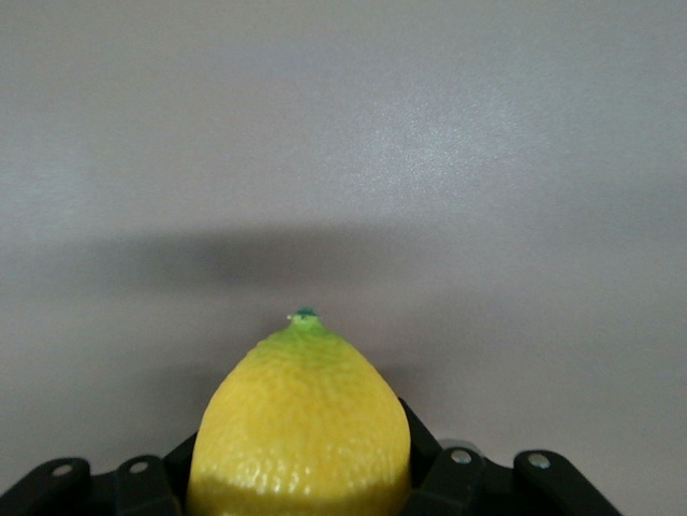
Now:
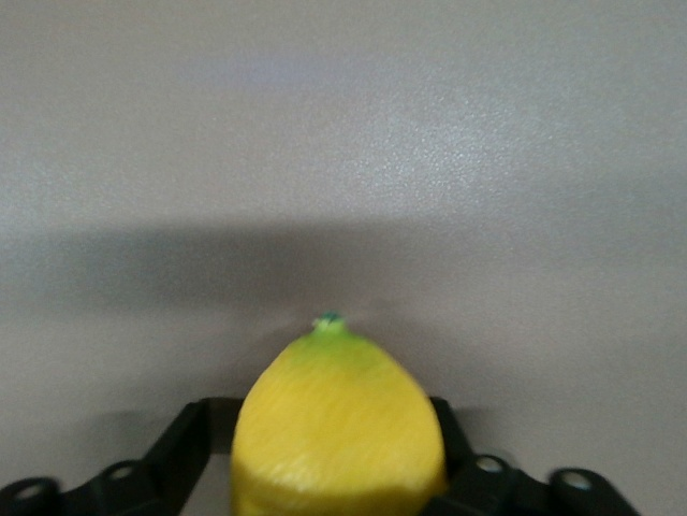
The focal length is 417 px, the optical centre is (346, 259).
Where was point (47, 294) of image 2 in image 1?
[139, 267]
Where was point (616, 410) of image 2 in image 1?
[545, 349]
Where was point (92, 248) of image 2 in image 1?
[172, 234]
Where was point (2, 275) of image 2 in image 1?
[108, 254]
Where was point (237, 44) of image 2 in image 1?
[275, 90]
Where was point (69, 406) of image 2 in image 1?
[154, 348]
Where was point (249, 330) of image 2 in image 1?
[283, 292]
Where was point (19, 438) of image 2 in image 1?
[120, 369]
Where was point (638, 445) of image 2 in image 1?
[561, 375]
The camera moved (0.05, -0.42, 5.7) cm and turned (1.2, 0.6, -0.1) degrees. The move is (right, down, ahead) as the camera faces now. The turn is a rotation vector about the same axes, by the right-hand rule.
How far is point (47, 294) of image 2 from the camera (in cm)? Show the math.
In image 1: (139, 267)
Lens distortion: small
Corrected for the turn = (139, 267) rotated by (-1.2, -0.6, 0.1) degrees = (133, 275)
Disparity in x = 133 - 47 = 86 px
Pixels from centre = 133 - 346 = -213 px
Depth = (focal length * move right - pixels from centre * move ahead) / disparity = (417 * 0.05 - (-213) * 5.7) / 86 = (20.85 - (-1214.1)) / 86 = 1234.95 / 86 = 14.4 cm
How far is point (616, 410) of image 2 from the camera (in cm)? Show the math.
In image 1: (545, 349)
Lens distortion: small
Corrected for the turn = (545, 349) rotated by (-1.2, -0.6, 0.1) degrees = (540, 358)
Disparity in x = 540 - 616 = -76 px
Pixels from centre = 540 - 346 = 194 px
Depth = (focal length * move right - pixels from centre * move ahead) / disparity = (417 * 0.05 - 194 * 5.7) / (-76) = (20.85 - 1105.8) / (-76) = -1084.95 / (-76) = 14.3 cm
